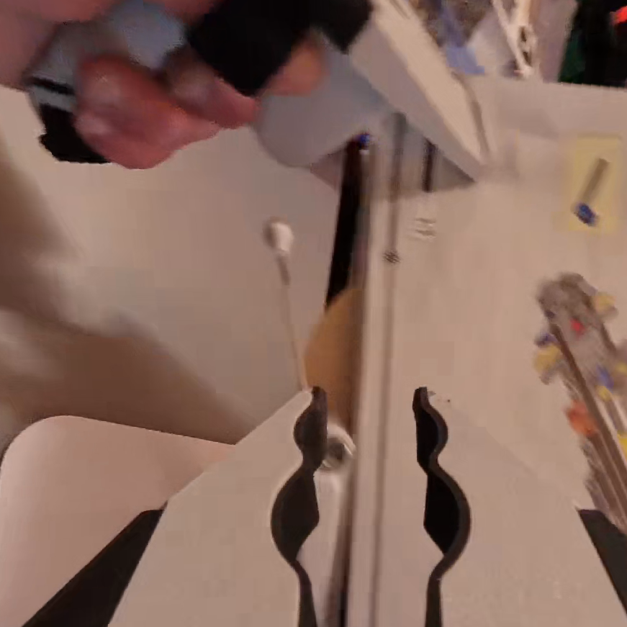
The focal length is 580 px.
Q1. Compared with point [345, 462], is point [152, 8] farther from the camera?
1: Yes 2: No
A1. 1

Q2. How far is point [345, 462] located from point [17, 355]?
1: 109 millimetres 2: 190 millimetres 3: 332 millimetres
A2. 2

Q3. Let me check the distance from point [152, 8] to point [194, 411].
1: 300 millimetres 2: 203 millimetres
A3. 2

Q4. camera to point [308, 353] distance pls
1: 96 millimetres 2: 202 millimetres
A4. 2

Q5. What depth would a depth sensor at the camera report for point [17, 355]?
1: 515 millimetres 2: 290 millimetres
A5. 2

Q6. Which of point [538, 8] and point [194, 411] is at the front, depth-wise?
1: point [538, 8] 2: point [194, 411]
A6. 2

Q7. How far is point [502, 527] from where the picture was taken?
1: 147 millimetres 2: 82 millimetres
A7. 2

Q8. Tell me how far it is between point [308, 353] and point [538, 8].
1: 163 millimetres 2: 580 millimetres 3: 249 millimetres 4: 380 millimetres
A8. 4

